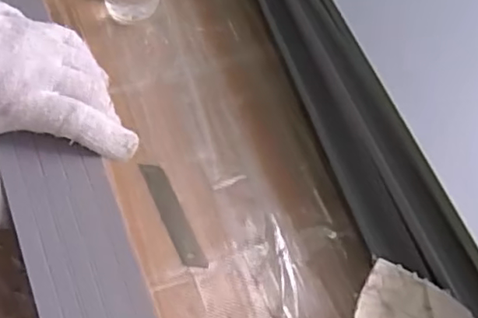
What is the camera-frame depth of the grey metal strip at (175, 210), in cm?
47.2
